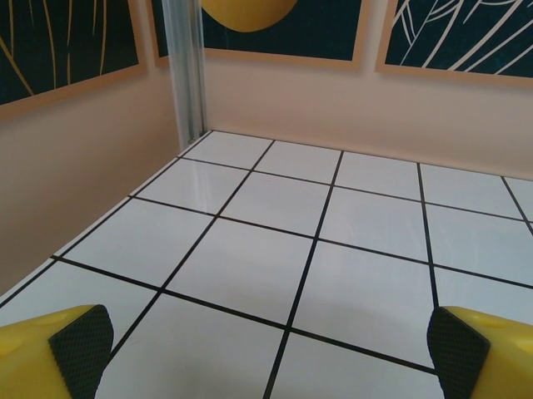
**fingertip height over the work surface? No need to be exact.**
0.12 m.

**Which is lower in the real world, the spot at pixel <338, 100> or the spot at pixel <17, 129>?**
The spot at pixel <338, 100>.

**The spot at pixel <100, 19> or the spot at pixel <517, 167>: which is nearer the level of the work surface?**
The spot at pixel <517, 167>.

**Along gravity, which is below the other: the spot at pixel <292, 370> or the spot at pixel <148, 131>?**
The spot at pixel <292, 370>.

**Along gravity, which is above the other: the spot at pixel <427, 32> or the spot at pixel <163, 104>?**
The spot at pixel <427, 32>.

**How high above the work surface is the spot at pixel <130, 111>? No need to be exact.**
0.06 m.

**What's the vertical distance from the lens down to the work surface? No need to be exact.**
0.20 m.

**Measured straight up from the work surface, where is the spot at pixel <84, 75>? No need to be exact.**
0.11 m.

